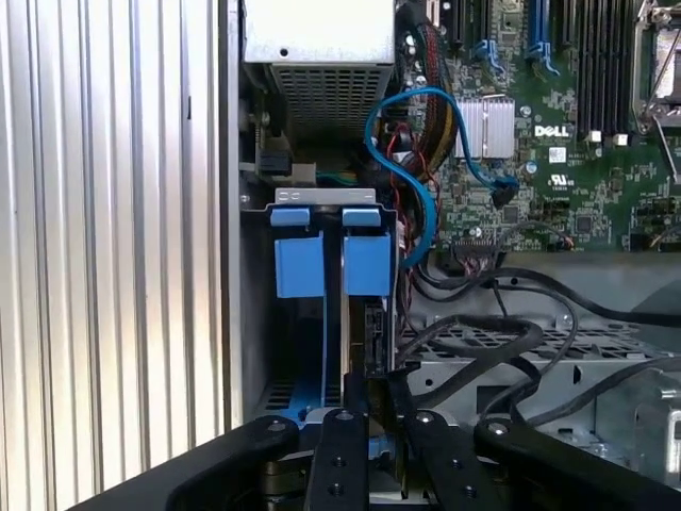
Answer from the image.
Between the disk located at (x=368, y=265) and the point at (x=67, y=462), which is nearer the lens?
The disk located at (x=368, y=265).
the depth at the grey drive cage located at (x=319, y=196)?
18.5 centimetres.
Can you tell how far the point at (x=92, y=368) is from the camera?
33.7 centimetres.
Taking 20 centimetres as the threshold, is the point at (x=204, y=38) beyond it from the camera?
Yes.
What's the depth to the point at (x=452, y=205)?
32.1 centimetres.
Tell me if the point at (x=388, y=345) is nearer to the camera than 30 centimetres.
Yes.
